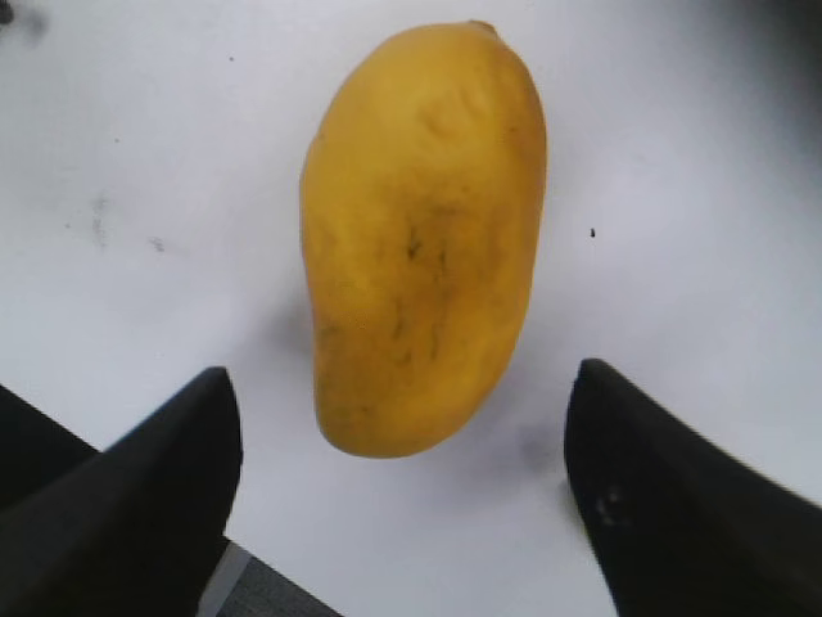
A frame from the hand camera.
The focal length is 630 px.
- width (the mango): 5.8 cm.
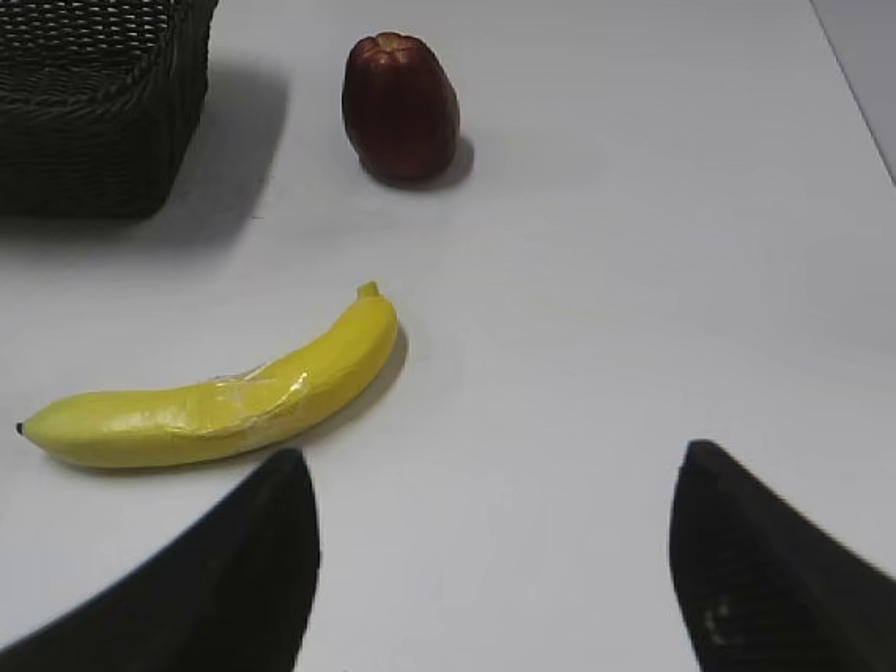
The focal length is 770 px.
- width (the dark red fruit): 7.1 cm.
